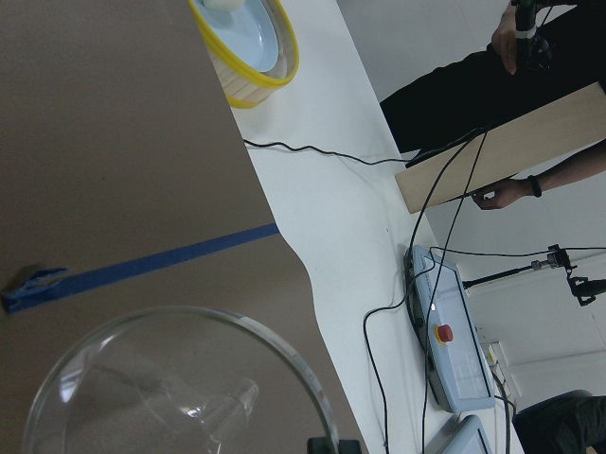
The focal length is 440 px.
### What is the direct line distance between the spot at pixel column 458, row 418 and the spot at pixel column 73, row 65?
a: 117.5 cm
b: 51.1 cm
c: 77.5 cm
c: 77.5 cm

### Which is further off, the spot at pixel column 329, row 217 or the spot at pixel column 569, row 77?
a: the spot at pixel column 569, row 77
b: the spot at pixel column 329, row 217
a: the spot at pixel column 569, row 77

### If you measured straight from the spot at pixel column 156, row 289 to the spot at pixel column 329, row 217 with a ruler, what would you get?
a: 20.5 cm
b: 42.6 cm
b: 42.6 cm

